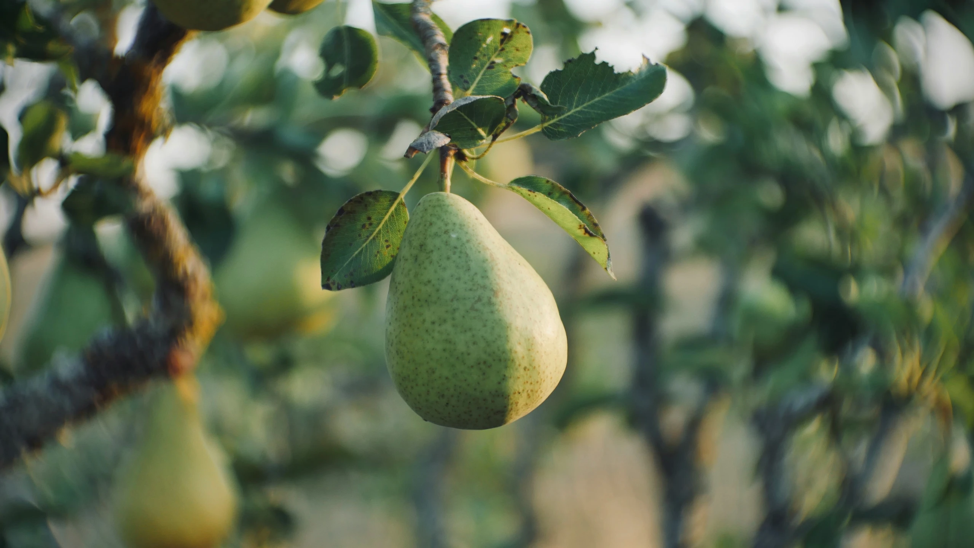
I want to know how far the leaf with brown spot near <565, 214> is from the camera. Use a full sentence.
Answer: From where the picture was taken, the leaf with brown spot near <565, 214> is about 12.9 inches away.
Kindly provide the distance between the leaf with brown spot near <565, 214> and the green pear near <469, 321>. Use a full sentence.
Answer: Taking depth into account, the leaf with brown spot near <565, 214> and the green pear near <469, 321> are 2.2 inches apart.
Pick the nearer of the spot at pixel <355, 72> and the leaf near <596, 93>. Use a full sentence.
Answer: Measured from the camera, the closer of the spot at pixel <355, 72> and the leaf near <596, 93> is the leaf near <596, 93>.
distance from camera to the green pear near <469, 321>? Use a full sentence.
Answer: The green pear near <469, 321> sits 13.1 inches from the camera.
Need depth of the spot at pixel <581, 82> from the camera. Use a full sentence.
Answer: The estimated depth of the spot at pixel <581, 82> from the camera is 13.2 inches.
